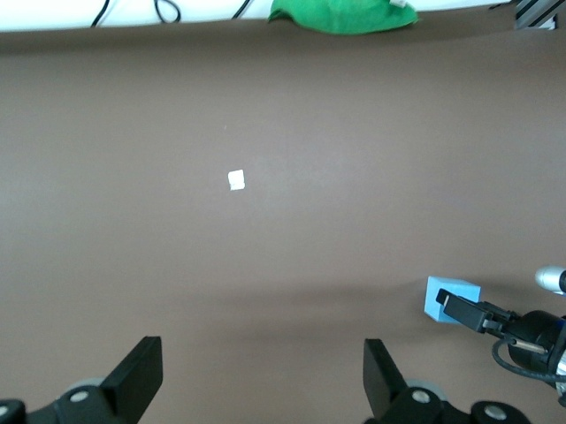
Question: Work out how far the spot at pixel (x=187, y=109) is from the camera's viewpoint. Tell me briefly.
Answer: I'd estimate 0.584 meters.

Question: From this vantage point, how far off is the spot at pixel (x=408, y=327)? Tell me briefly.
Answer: Estimated at 0.579 meters.

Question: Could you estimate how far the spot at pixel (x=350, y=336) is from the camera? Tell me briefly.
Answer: 0.582 meters from the camera.

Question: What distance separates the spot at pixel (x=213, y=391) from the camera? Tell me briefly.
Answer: Somewhere near 0.592 meters.

